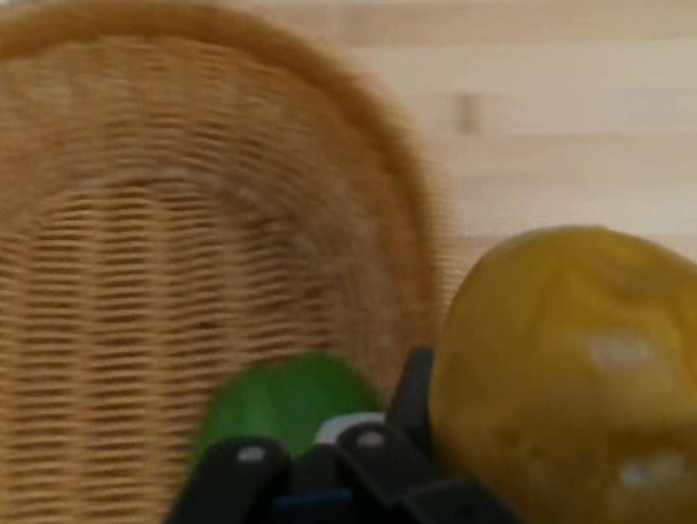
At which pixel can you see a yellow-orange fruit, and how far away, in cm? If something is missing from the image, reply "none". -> x=595, y=383, 13 centimeters
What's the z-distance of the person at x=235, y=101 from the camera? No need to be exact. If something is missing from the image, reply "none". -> none
